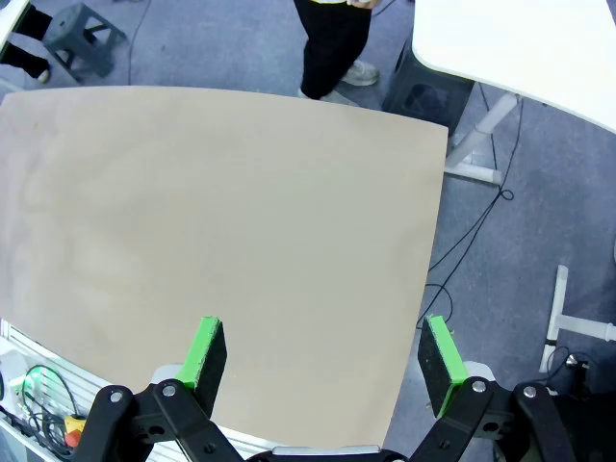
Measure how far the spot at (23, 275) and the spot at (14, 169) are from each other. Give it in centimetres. 27.8 cm
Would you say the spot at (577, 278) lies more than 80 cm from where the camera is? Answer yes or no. yes
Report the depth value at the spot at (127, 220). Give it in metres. 0.600 m
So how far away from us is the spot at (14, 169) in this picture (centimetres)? 64.9 cm
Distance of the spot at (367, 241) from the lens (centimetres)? 55.6 cm
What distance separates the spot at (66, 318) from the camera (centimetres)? 59.6 cm
